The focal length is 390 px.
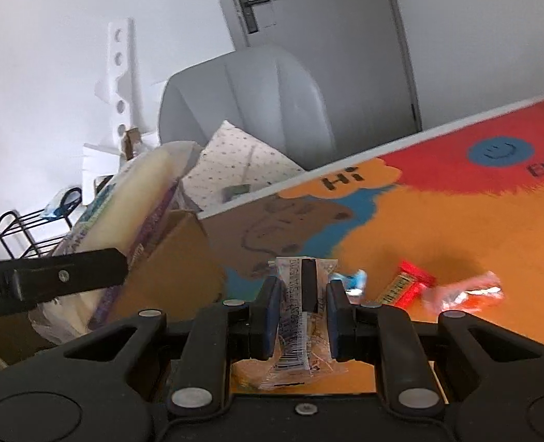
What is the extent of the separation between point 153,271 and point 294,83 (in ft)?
2.83

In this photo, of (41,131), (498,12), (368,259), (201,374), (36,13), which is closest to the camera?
(201,374)

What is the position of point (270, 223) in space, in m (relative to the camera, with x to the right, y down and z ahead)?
(-0.002, 0.003, 0.478)

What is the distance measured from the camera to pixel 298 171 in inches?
42.22

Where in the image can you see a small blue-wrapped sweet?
(355, 282)

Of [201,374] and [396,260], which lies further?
[396,260]

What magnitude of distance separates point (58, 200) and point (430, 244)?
187.2 centimetres

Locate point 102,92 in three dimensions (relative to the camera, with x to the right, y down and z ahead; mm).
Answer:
(-882, -636, 1770)

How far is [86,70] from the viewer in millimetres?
1714

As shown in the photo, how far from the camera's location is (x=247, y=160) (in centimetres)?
105.6

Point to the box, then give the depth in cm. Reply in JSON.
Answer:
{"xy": [171, 267], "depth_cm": 30.2}

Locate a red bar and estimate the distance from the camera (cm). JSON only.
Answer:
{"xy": [407, 285], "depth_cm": 29.3}

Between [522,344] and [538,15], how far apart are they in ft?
3.97

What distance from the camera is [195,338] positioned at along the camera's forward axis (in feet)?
0.26

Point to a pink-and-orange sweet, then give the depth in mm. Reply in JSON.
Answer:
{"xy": [466, 293], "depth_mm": 253}

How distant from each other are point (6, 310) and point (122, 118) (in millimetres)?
1854

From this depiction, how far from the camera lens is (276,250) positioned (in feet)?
1.40

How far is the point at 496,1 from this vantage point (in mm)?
977

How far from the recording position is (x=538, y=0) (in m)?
0.78

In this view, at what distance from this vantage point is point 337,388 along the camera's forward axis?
0.754 feet

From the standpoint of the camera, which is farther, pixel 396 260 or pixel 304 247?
pixel 304 247

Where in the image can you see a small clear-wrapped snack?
(300,319)
